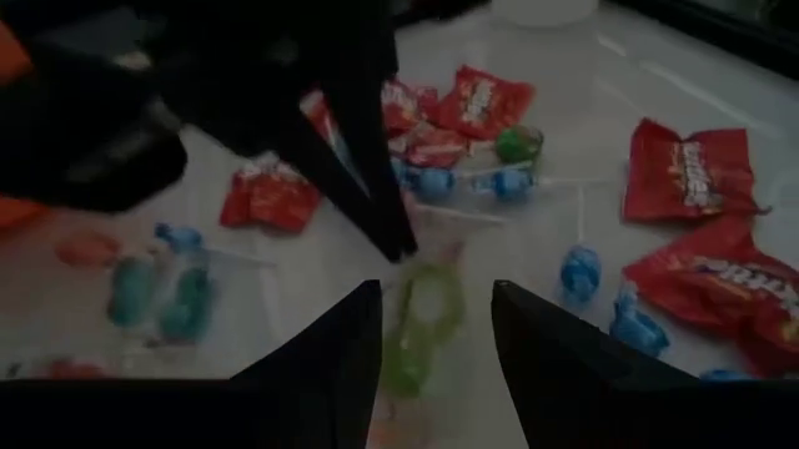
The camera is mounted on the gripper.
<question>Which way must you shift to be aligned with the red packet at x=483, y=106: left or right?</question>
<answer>Right</answer>
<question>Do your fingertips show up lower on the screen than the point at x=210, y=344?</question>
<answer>No</answer>
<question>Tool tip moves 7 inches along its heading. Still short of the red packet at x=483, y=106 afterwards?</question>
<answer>Yes</answer>
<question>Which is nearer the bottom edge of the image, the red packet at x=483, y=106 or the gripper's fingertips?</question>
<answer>The gripper's fingertips</answer>
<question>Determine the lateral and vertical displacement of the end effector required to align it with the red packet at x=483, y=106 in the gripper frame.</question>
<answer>2.1 inches right; 1.2 inches up</answer>
